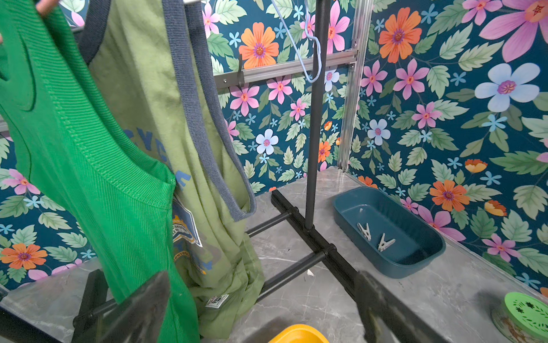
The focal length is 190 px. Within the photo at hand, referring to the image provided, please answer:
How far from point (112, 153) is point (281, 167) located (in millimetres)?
619

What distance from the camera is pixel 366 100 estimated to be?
677mm

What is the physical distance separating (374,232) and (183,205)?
0.523m

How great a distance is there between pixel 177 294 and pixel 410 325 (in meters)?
0.272

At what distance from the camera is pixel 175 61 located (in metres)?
0.157

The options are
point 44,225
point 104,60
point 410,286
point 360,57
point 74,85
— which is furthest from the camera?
point 360,57

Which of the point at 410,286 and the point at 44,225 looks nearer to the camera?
the point at 410,286

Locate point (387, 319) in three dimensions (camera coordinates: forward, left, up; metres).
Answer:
(0.072, -0.046, -0.052)

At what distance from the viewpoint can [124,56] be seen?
0.544ft

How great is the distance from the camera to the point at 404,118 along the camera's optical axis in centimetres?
58.3

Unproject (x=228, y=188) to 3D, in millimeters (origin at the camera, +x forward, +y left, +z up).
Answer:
(225, 43, -17)

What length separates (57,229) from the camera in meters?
0.509

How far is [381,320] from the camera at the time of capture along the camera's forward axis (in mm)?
77

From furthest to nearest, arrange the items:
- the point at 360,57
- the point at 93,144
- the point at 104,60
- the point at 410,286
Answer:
the point at 360,57, the point at 410,286, the point at 104,60, the point at 93,144

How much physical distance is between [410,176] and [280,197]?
0.427 m

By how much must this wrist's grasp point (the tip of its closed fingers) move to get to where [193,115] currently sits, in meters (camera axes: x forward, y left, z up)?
(0.085, 0.067, 0.101)

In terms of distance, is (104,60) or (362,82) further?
(362,82)

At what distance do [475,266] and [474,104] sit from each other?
352 millimetres

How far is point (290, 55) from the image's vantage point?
0.577 metres

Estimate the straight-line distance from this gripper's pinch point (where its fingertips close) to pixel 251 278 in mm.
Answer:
385

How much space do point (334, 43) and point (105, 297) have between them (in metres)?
0.916

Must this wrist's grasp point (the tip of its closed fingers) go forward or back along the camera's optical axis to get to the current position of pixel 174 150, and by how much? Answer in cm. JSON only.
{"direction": "forward", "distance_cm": 9.7}

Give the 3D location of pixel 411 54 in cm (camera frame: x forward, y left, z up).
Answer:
(52.1, -40.3, 30.4)

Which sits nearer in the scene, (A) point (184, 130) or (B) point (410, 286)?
(A) point (184, 130)

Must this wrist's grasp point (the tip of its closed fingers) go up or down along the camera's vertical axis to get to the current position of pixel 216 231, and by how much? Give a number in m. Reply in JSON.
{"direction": "down", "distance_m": 0.028}

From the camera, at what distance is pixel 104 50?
0.171 meters

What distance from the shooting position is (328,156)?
2.680 feet
